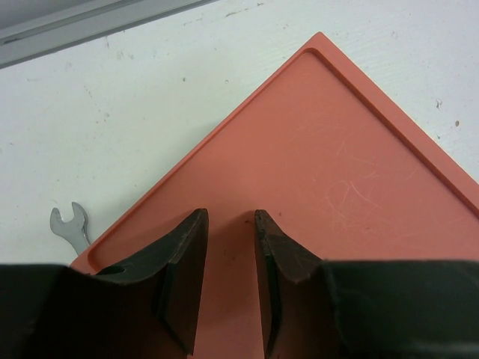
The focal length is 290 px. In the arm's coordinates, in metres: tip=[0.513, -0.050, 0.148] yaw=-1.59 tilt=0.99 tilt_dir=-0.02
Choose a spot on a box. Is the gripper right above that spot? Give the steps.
Box: at (217, 164)
Going straight down, the gripper lands at: (230, 215)
Offset right in the picture ≈ -0.006 m
Offset up in the picture ≈ 0.026 m
Picture right, in the arm's axes = (cos(yaw), sin(yaw)) = (cos(-1.59), sin(-1.59)) = (-0.019, -1.000)
Picture up, in the arm's axes = (-sin(yaw), cos(yaw)) = (1.000, -0.019)
Move = offset right × picture right + offset up × picture up = -0.006 × (-0.019, -1.000) + 0.026 × (1.000, -0.019) = (0.026, 0.006) m
Goal = tip + move = (0.513, -0.050) + (0.026, 0.006) = (0.539, -0.044) m
Distance to move = √(0.026² + 0.006²) = 0.027 m
Lined up (within 0.02 m)? 0.027 ≥ 0.02, so no
